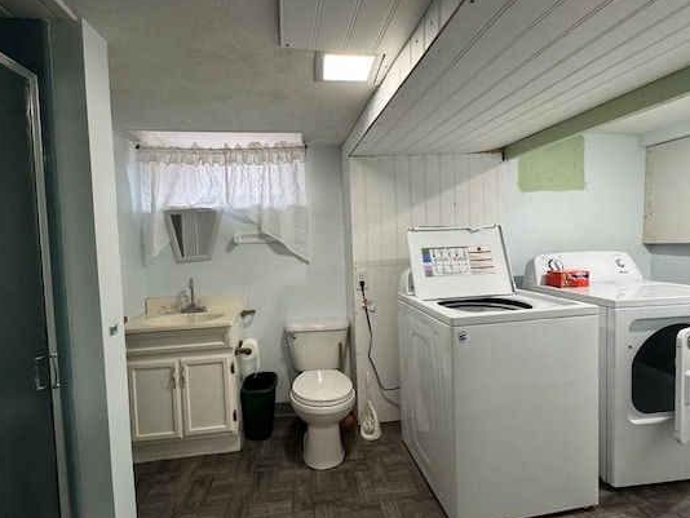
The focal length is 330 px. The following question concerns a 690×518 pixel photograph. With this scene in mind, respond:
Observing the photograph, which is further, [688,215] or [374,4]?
[688,215]

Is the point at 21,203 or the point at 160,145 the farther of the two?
the point at 160,145

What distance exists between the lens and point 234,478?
73.3 inches

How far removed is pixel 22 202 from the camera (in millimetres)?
986

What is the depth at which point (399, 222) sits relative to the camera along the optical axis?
2.36 meters

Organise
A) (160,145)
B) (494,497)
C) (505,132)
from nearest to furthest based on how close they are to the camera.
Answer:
(494,497)
(505,132)
(160,145)

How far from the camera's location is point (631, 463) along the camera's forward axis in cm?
172

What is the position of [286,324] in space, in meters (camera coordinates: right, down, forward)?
(-0.45, 0.50, 2.52)

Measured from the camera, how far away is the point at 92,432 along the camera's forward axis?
1133 millimetres

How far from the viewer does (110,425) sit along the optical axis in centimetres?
113

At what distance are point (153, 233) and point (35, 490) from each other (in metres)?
1.63

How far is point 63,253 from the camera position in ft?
3.56

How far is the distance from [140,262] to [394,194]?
6.18 feet

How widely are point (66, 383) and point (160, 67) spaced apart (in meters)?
1.23

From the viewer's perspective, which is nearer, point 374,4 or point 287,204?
point 374,4

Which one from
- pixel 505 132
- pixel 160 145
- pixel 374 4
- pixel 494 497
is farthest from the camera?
pixel 160 145

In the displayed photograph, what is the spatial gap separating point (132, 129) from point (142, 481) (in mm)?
2059

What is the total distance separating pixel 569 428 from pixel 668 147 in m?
2.19

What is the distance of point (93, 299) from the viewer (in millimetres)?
1098

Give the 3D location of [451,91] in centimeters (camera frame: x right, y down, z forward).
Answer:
(41, -65, 127)

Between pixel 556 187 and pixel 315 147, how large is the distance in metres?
1.84

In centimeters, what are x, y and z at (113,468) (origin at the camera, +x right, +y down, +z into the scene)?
(-82, 74, 115)

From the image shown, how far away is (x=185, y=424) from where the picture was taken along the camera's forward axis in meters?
2.01
